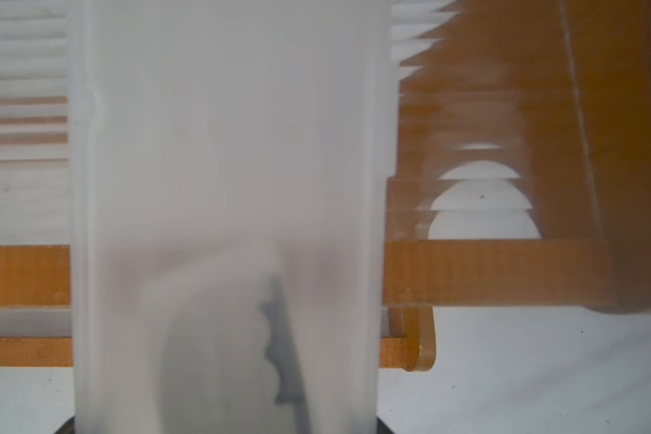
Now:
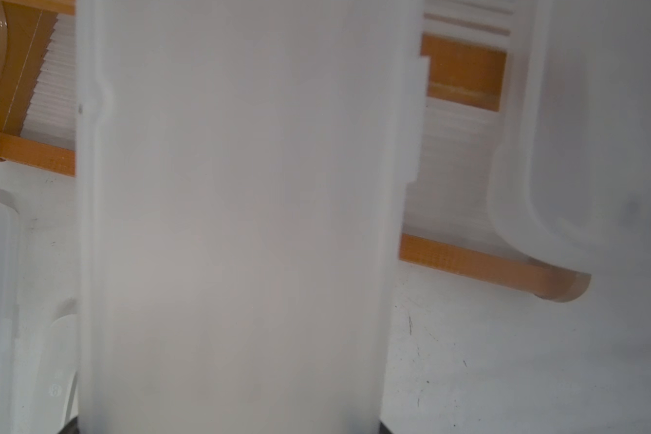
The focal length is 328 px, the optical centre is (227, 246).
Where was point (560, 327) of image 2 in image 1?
[437, 389]
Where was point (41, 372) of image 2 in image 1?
out of view
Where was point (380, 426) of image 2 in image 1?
on the gripper
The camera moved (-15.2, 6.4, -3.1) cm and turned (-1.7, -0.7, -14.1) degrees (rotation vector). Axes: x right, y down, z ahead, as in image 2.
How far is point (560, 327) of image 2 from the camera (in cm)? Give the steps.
Match in image 1: (437, 389)
Lens distortion: small, but non-square pixels can throw off triangulation
Depth ≈ 27.7 cm
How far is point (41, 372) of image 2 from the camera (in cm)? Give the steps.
Match in image 1: out of view, so can't triangulate
Depth ≈ 27.2 cm
